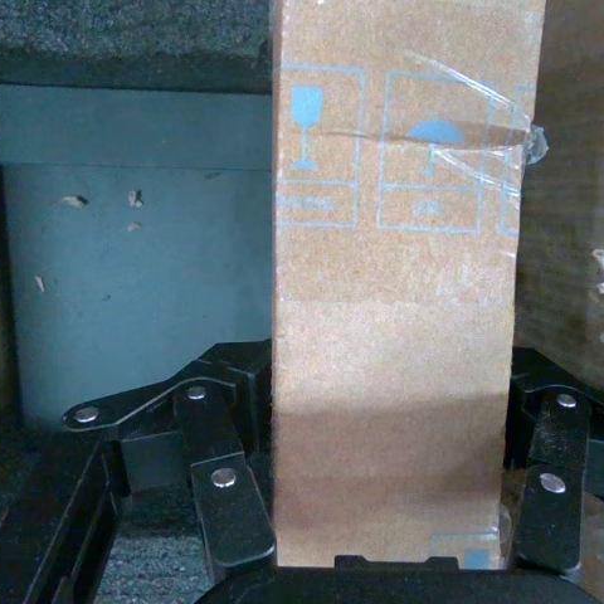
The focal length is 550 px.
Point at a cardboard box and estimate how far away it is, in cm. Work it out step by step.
Pixel: (405, 76)
Edge pixels: (276, 283), (513, 283)
Size in the image = 513 - 276 = 237 px
Real size ≈ 5.2 cm
Depth = focal length × real size / size in the image = 550 × 5.2 / 237 = 12.1 cm
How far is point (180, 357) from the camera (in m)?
0.351
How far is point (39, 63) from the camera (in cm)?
23.9
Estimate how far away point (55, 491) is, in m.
0.088
